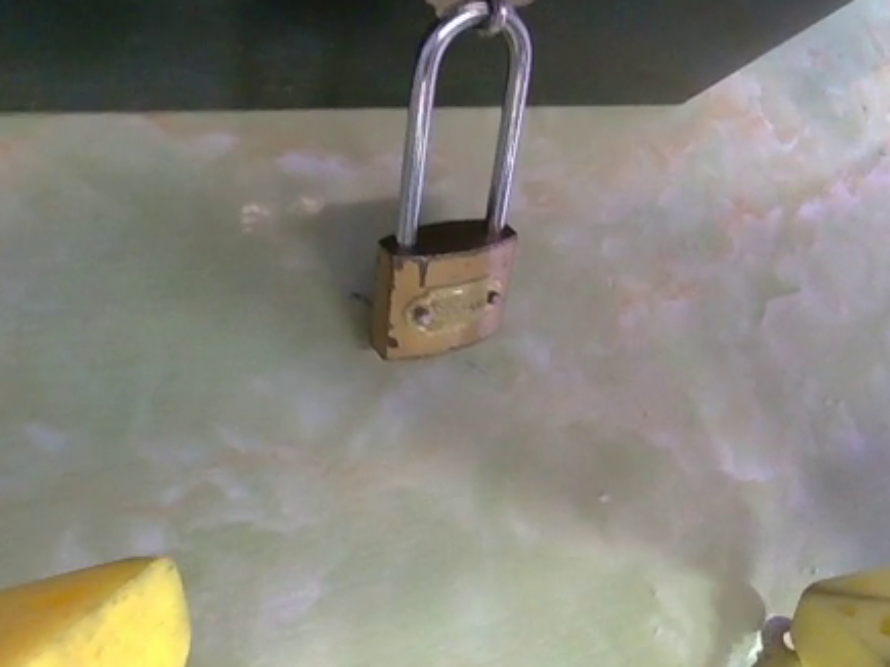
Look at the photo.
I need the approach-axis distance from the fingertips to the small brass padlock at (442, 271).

About 7cm.

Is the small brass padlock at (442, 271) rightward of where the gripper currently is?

No.

